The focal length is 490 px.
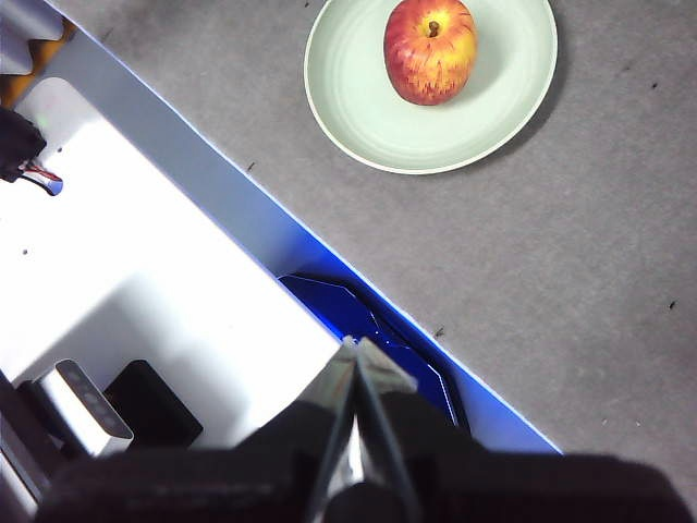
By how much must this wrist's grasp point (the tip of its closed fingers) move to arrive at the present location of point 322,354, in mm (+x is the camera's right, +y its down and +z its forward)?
(-28, 51, 262)

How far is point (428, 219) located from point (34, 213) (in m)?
0.38

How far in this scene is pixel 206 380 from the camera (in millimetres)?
414

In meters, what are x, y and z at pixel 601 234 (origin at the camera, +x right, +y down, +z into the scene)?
(0.181, -0.019, 0.366)

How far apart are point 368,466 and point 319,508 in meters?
0.03

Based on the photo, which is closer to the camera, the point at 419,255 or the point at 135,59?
the point at 419,255

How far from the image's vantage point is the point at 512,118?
1.255 ft

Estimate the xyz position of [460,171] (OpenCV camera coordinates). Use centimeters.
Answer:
(8.4, -7.2, 40.0)

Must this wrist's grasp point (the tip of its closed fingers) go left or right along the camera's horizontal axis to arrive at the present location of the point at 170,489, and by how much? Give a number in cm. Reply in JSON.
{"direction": "left", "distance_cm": 2.0}

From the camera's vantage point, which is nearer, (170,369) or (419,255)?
(419,255)

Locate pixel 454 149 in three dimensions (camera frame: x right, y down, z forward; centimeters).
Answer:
(7.8, -8.9, 39.5)

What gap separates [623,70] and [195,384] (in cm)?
42.8

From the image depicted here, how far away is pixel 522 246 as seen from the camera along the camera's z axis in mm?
378

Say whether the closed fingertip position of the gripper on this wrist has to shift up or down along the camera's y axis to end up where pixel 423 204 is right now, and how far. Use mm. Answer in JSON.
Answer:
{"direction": "up", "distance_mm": 72}

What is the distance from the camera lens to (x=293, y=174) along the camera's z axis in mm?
431

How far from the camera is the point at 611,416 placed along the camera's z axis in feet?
1.13

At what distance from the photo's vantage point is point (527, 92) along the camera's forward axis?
1.258 feet

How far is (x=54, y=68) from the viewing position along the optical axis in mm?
1550

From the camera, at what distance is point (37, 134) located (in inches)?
19.41

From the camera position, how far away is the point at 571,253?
0.37 metres

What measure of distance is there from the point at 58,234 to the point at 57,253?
0.02m

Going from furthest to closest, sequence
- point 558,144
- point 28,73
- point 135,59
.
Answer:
point 28,73
point 135,59
point 558,144

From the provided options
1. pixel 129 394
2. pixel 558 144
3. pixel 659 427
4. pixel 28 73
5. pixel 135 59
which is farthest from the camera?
pixel 28 73

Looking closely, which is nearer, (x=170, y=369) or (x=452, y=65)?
(x=452, y=65)

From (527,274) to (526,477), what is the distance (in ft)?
1.11

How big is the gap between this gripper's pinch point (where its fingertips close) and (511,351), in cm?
26.3

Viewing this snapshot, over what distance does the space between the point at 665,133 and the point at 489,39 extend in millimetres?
156
